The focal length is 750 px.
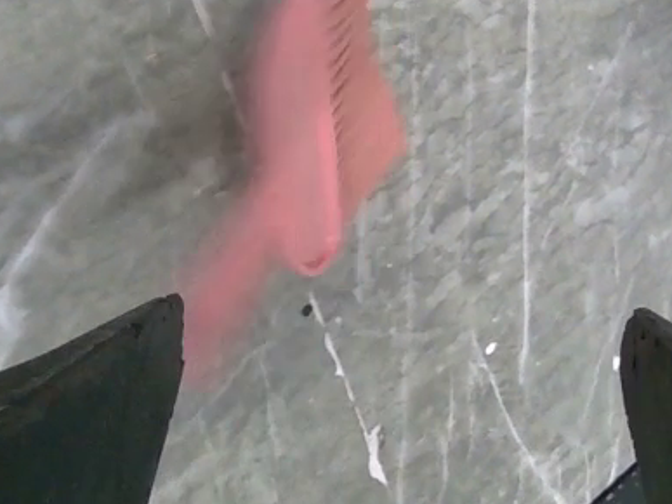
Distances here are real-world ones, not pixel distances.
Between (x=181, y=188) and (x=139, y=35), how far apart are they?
2.41 inches

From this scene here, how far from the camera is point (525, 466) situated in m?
0.425

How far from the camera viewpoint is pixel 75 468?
0.368 ft

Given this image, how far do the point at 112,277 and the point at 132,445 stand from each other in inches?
7.15

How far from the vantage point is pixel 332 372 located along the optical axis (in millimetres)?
356

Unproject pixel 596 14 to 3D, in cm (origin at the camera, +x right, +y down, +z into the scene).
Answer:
(15.1, -13.8, 41.6)

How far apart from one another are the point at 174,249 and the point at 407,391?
0.139 meters

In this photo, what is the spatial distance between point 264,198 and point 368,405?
115 millimetres

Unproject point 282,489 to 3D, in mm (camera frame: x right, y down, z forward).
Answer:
(-23, 108, 350)

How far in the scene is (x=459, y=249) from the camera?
0.386 metres

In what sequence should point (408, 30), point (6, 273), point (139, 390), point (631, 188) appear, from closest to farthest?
point (139, 390), point (6, 273), point (408, 30), point (631, 188)

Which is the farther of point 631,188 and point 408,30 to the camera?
point 631,188

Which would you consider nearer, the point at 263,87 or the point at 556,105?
the point at 263,87

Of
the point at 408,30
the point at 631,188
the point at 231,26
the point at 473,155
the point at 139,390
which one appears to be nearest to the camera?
the point at 139,390

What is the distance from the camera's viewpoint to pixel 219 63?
31.6cm

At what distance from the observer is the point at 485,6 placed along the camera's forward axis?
1.237 ft

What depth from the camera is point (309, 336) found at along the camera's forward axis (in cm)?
34.9

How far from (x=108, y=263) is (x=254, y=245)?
6.0 centimetres

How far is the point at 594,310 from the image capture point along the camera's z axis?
43.9 centimetres

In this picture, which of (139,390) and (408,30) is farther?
(408,30)

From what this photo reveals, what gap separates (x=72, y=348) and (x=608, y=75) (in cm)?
38.5

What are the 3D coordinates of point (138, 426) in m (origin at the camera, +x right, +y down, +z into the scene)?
(-0.033, 0.030, 0.134)

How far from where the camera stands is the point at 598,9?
0.417 m
